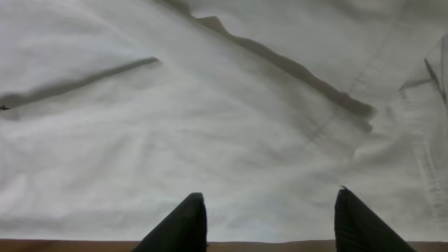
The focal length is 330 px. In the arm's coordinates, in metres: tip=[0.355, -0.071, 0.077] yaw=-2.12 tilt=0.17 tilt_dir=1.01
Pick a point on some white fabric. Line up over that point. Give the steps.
White fabric: pixel (191, 46)
Where the gripper would land: (296, 97)
Error right in the image ~ -0.057 m
Error up in the image ~ 0.022 m
Image right, in the arm's axes = (cos(yaw), sin(yaw)) = (cos(-2.12), sin(-2.12)) = (-0.522, -0.853)
Image up, in the arm's axes = (-sin(yaw), cos(yaw)) = (0.853, -0.522)
Move = error right * image right + error up * image up = -0.057 * (-0.522, -0.853) + 0.022 * (0.853, -0.522) = (0.049, 0.037) m
Goal = tip + move = (0.355, -0.071) + (0.049, 0.037) = (0.404, -0.034) m
Distance to move = sqrt(0.049**2 + 0.037**2) = 0.061 m
Lined up before the move (within 0.02 m)? 0.061 >= 0.02, so no
